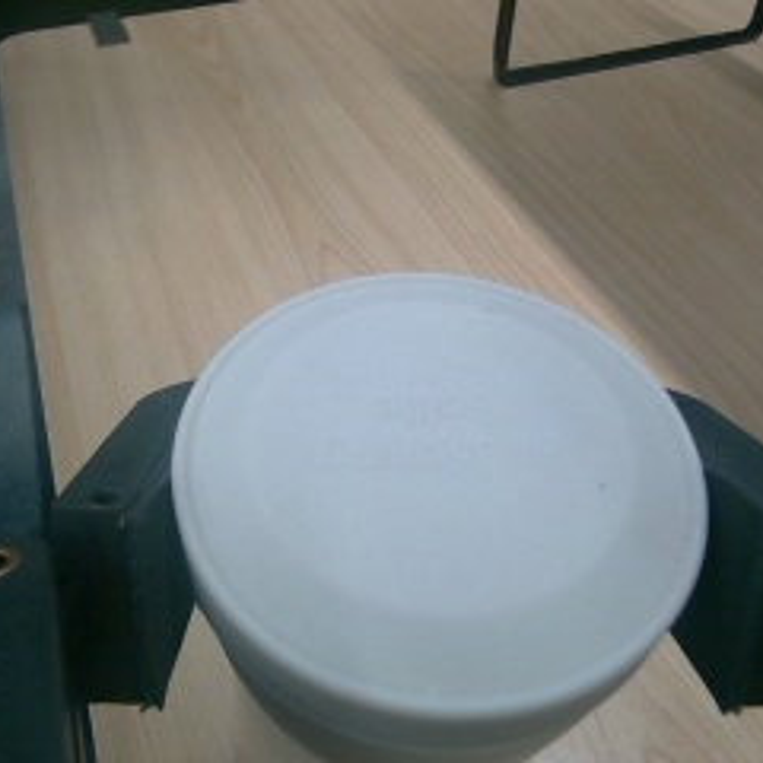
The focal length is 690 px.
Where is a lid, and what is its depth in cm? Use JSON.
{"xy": [440, 481], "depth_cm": 8.4}
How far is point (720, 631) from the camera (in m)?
0.084
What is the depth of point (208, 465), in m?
0.085
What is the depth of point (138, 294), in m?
0.335
